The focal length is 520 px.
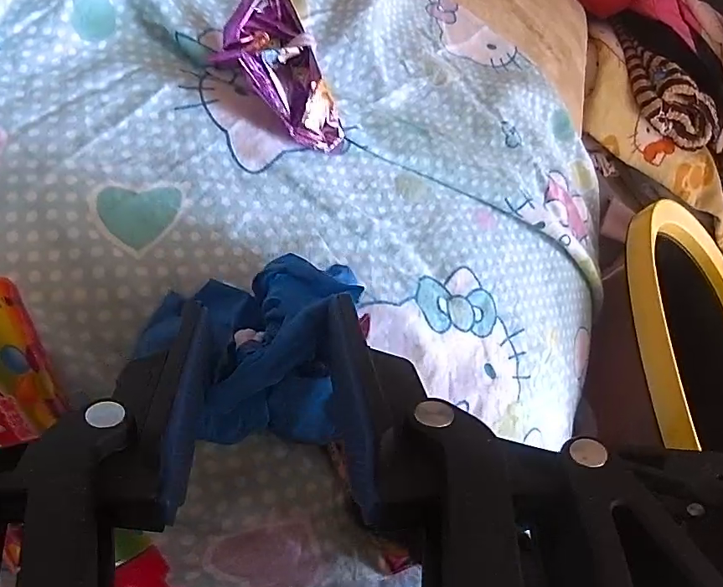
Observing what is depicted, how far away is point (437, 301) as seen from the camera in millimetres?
211

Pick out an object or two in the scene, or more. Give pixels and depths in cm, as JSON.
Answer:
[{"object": "yellow-rimmed bin", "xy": [682, 333], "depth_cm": 44.9}, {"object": "purple foil wrapper", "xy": [283, 65], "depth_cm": 19.2}, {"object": "Hello Kitty sheet", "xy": [11, 40], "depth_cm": 14.8}, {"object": "crumpled blue glove", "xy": [263, 358], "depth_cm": 12.4}]

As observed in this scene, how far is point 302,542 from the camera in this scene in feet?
0.460

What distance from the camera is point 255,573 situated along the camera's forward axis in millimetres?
129

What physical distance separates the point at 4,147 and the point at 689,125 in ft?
3.173

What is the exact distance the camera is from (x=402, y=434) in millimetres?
84

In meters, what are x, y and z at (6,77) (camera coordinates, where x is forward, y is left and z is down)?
(0.143, 0.129, -0.076)

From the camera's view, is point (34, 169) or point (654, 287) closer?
point (34, 169)

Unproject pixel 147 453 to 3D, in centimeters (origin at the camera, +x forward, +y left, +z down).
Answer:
(7.3, 3.2, 2.6)

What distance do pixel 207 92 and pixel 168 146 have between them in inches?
1.40

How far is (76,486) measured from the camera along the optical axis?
0.201 feet

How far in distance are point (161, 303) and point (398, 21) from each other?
23.7 cm

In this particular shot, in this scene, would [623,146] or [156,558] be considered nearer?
[156,558]

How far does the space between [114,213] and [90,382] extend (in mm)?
57

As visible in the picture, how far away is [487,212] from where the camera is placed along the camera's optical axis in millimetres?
261

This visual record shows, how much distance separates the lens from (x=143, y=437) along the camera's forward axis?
75 millimetres

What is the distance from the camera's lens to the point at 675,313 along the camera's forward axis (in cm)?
44.6

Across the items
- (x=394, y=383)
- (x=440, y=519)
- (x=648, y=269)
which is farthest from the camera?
(x=648, y=269)
